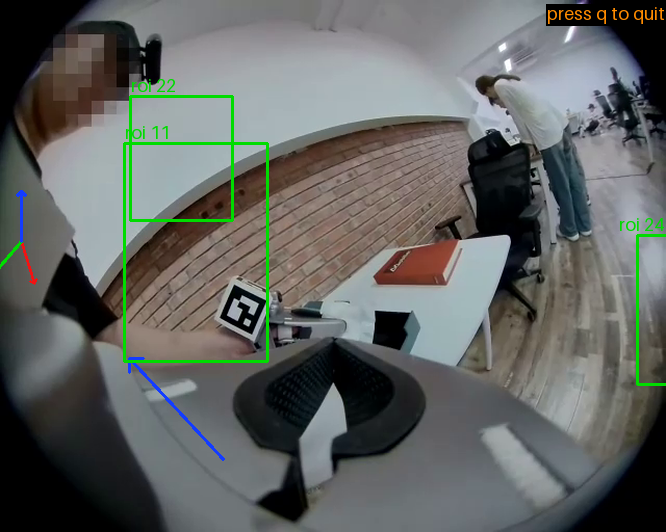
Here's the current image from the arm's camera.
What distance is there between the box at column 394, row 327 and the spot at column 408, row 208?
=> 34.4 inches
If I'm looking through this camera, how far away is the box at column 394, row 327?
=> 11.9 inches
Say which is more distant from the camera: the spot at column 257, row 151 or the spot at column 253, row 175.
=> The spot at column 253, row 175
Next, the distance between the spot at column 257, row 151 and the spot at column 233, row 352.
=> 26.9 inches
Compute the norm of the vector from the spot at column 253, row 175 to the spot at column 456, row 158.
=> 74.7 inches
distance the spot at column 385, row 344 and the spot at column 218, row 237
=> 28.9 inches
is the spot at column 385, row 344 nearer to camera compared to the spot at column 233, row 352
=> No
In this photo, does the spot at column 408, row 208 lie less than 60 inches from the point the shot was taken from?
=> Yes
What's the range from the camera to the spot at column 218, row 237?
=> 22.9 inches
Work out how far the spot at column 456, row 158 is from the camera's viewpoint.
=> 48.7 inches
